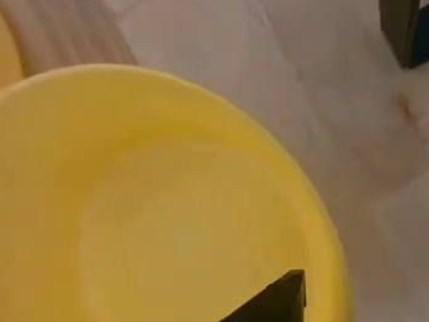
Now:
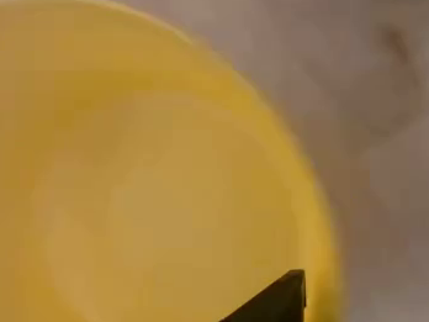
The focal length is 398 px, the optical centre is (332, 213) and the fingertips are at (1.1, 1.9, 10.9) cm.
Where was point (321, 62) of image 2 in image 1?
[337, 120]
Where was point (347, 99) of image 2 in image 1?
[360, 153]
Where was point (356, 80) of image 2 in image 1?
[369, 137]
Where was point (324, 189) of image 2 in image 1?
[332, 218]
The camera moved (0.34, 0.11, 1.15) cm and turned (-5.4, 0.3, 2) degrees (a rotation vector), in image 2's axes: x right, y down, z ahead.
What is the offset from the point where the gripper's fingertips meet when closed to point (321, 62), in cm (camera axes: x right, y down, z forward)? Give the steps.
In image 1: (337, 120)
Lens distortion: small
Without the rotation = (337, 120) rotated by (5.4, -0.3, -2) degrees = (331, 79)
Shift in y = 79 - 62 = 17 px
Pixels from centre = 79 - 213 = -134 px
Depth = (focal length * move down - pixels from centre * move ahead) / shift = (398 * 0.11 - (-134) * 1.15) / 17 = (43.78 - (-154.1)) / 17 = 197.88 / 17 = 11.6 cm
Right of the camera = (x - centre x) * depth / focal length = (321 - 332) * 11.6 / 398 = -0.3 cm
Down from the camera = (y - centre y) * depth / focal length = (62 - 213) * 11.6 / 398 = -4.4 cm
From the fingertips = (right, down, depth) - fingertips = (-0.3, -4.4, 11.6) - (1.1, 1.9, 10.9) = (-1.4, -6.3, 0.7) cm
Would closing now pinch that exact spot? no
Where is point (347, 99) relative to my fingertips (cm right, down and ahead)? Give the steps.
In image 1: (360, 153)
Lens distortion: small
Without the rotation = (360, 153) rotated by (5.4, -0.3, -2) degrees = (356, 113)
Shift in y = 113 - 99 = 14 px
Pixels from centre = 113 - 213 = -100 px
Depth = (focal length * move down - pixels from centre * move ahead) / shift = (398 * 0.11 - (-100) * 1.15) / 14 = (43.78 - (-115)) / 14 = 158.78 / 14 = 11.3 cm
Right of the camera = (x - centre x) * depth / focal length = (347 - 332) * 11.3 / 398 = 0.4 cm
Down from the camera = (y - centre y) * depth / focal length = (99 - 213) * 11.3 / 398 = -3.2 cm
From the fingertips = (right, down, depth) - fingertips = (0.4, -3.2, 11.3) - (1.1, 1.9, 10.9) = (-0.7, -5.1, 0.4) cm
Would closing now pinch that exact spot? no
